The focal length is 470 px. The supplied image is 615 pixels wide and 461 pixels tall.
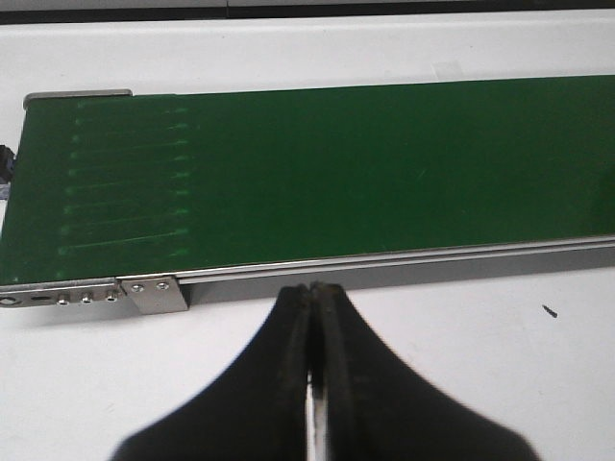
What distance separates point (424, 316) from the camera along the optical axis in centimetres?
37.6

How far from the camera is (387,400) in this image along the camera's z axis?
0.210ft

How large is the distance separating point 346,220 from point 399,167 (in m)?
0.062

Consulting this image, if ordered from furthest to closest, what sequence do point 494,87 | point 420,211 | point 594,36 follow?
point 594,36 > point 494,87 > point 420,211

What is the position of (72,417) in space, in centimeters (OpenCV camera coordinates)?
(-15.9, 13.9, 32.2)

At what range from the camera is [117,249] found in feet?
1.013

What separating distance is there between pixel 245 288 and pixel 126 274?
3.99 inches

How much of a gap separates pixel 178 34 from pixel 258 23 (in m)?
0.085

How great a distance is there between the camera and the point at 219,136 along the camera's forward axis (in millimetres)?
358

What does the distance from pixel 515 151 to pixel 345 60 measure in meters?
0.210

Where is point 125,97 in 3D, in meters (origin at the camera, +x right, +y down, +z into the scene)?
(-0.141, -0.088, 0.368)

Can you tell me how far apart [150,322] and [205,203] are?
10.4 cm

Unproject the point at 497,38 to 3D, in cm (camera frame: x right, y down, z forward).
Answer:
(20.9, -19.1, 52.9)

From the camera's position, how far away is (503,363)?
36.2 cm

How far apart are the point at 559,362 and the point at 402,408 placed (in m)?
0.364

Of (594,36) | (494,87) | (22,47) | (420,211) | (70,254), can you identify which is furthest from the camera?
(594,36)

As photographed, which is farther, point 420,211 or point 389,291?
point 389,291

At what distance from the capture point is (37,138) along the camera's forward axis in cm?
34.5

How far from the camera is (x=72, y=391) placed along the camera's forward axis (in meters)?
0.330

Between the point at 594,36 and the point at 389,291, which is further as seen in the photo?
the point at 594,36

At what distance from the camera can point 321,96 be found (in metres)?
0.384

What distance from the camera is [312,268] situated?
0.322 metres

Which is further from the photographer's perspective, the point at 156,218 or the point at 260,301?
the point at 260,301
